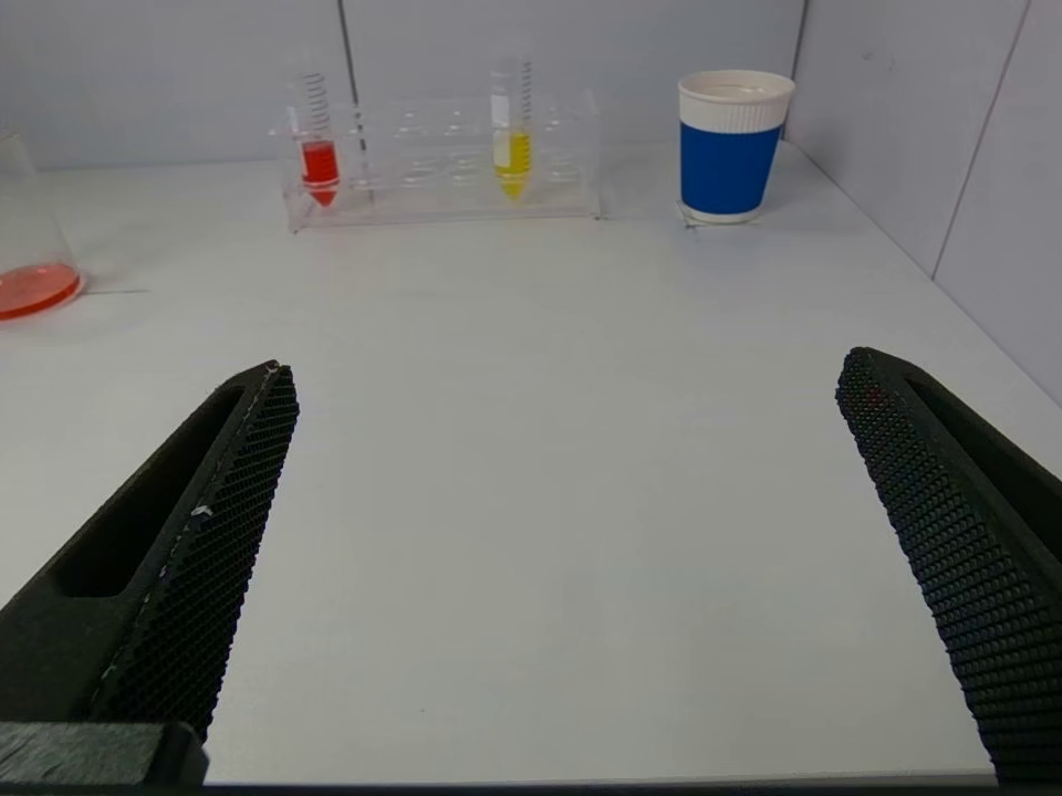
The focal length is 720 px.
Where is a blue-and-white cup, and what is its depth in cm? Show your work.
Position in the image: (710, 139)
Opposite edges: (736, 70), (736, 222)
Size in pixels = 222 - 70 = 152 px
True size ≈ 11.0 cm
Distance from the camera = focal length × true size / size in pixels = 720 × 11.0 / 152 = 52.1 cm
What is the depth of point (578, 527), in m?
0.295
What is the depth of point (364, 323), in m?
0.433
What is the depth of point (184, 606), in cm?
8.3
